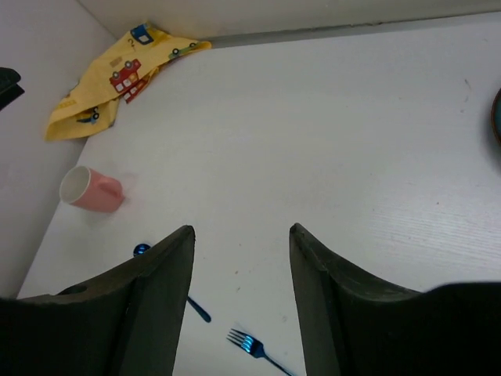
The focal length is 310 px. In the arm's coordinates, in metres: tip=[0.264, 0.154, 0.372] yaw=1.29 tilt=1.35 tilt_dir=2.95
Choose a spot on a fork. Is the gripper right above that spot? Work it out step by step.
Fork: at (252, 347)
Spot straight below the gripper: (345, 303)
Error right in the picture ≈ -0.143 m
Error up in the picture ≈ -0.055 m
Picture right, in the arm's axes = (cos(yaw), sin(yaw)) = (cos(1.29), sin(1.29)) = (0.277, 0.961)
Picture up, in the arm's axes = (-sin(yaw), cos(yaw)) = (-0.961, 0.277)
Move = error right × picture right + error up × picture up = -0.143 × (0.277, 0.961) + (-0.055) × (-0.961, 0.277) = (0.013, -0.153) m
Goal = tip + move = (0.264, 0.154) + (0.013, -0.153) = (0.277, 0.001) m
Distance to move = √(0.013² + (-0.153)²) = 0.154 m
Lined up (within 0.02 m)? 0.154 ≥ 0.02, so no
